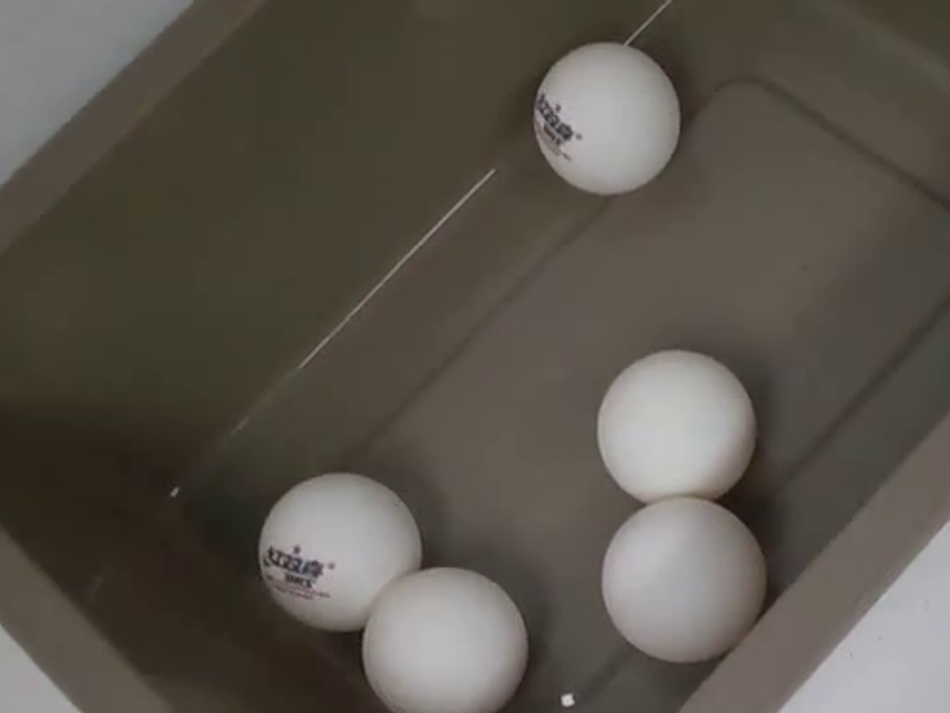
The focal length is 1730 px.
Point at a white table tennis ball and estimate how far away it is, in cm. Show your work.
Position in the image: (608, 106)
Endpoints: (554, 66), (660, 171)
Apparent span = sqrt((660 - 554)**2 + (171 - 66)**2) = 149 px
True span ~ 3.9 cm
Distance from the camera = focal length * true span / apparent span = 1730 * 3.9 / 149 = 45.3 cm
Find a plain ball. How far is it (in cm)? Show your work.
Position in the image: (677, 416)
Endpoints: (598, 426), (755, 426)
Apparent span = 755 - 598 = 157 px
True span ~ 3.9 cm
Distance from the camera = focal length * true span / apparent span = 1730 * 3.9 / 157 = 43.0 cm
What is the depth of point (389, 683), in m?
0.417
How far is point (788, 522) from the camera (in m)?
0.451
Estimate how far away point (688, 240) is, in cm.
49.1
